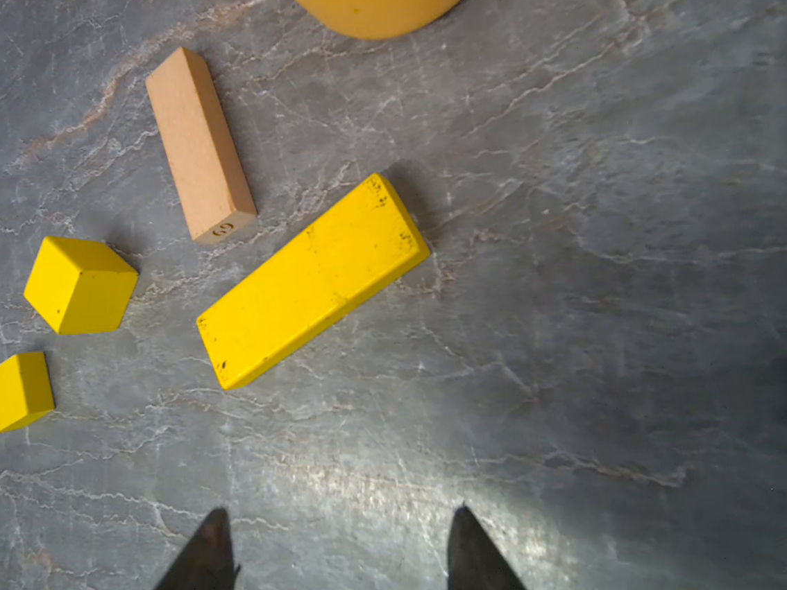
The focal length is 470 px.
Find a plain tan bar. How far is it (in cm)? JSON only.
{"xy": [198, 148], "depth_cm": 18.8}
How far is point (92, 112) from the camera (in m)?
0.242
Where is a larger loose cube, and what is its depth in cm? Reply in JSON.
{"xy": [80, 286], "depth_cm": 19.7}
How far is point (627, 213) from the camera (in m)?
0.133
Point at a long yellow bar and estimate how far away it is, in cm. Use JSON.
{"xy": [312, 283], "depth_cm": 16.1}
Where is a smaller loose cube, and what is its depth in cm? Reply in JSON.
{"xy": [17, 390], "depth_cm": 23.5}
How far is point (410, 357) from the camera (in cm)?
15.9
